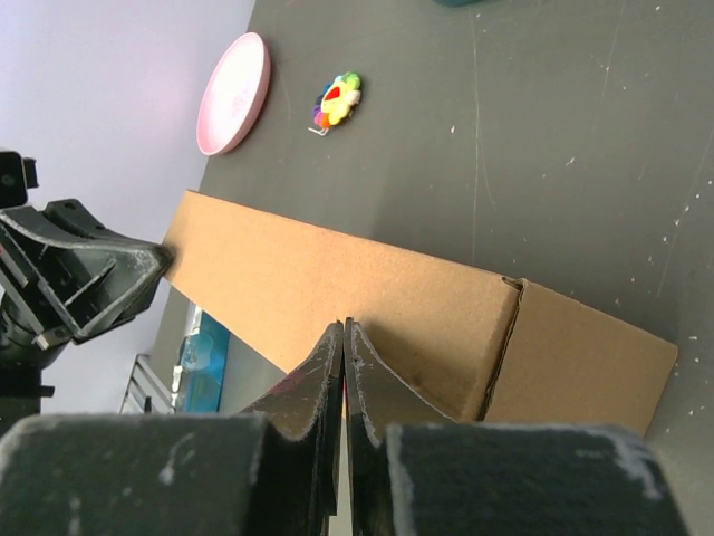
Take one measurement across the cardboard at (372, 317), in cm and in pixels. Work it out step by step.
True size ≈ 28.1 cm
Edge pixels: (174, 265), (660, 394)
Size in pixels = √((660 − 174)² + (394 − 265)²) = 503 px
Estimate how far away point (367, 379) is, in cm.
9.5
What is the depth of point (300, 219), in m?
0.515
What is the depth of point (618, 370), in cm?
18.2
